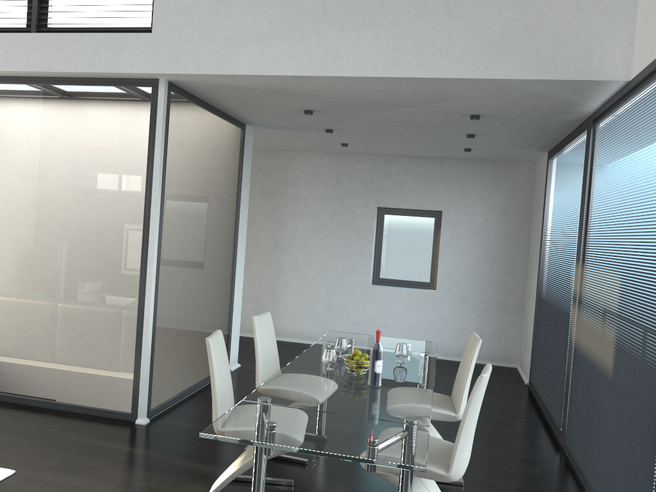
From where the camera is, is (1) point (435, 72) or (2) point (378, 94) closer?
(1) point (435, 72)

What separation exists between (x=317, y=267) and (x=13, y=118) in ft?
14.3

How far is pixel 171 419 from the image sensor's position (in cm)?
461

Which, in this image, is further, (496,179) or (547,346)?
(496,179)

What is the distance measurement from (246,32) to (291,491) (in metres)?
3.13

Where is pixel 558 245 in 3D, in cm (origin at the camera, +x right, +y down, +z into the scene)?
(225, -1, 553)

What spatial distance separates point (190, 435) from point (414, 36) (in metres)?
3.31

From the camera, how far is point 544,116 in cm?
473

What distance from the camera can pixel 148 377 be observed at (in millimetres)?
4508

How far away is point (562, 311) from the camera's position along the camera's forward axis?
5.05 m

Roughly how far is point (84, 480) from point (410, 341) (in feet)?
8.63

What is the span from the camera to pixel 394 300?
7.80 m

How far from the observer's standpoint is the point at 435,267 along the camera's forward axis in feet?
25.8

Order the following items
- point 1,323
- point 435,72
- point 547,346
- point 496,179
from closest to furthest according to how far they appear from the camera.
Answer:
point 435,72, point 1,323, point 547,346, point 496,179

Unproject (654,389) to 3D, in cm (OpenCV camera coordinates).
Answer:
(160, 70, 278)

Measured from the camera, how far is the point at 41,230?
15.2ft

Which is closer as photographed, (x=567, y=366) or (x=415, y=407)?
(x=415, y=407)

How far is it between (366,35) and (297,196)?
14.0ft

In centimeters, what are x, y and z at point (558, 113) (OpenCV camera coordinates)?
(187, -107, 461)

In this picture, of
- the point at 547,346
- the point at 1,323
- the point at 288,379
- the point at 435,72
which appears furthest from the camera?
the point at 547,346

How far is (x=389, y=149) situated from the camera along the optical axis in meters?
7.22

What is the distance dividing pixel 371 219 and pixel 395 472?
17.0 ft

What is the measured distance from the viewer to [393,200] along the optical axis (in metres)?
7.78
